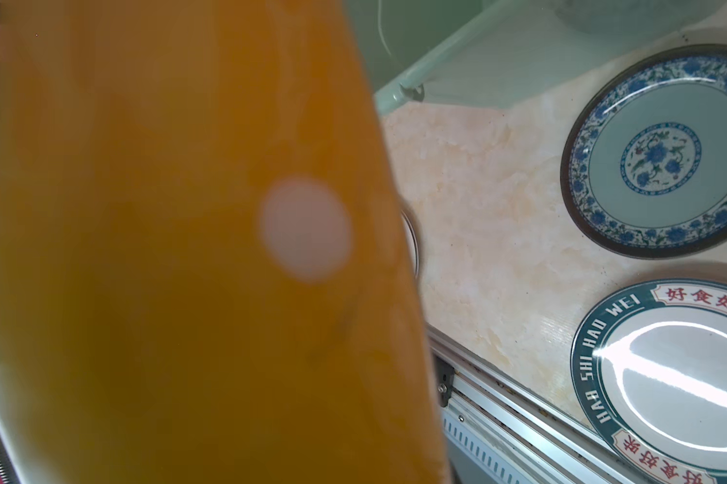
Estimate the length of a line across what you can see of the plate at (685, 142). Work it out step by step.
True span ≈ 14.8 cm
Opposite edges: (638, 63), (726, 239)
Span in pixels = √((726 - 638)² + (239 - 63)²) = 197 px
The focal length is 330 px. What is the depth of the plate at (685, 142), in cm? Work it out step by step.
Depth = focal length · true span / span in pixels = 330 · 14.8 / 197 = 24.8 cm
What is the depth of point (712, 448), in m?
0.277
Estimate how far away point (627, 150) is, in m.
0.289
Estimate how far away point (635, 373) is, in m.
0.312
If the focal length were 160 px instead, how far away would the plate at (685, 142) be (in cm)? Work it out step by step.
Depth = focal length · true span / span in pixels = 160 · 14.8 / 197 = 12.0 cm
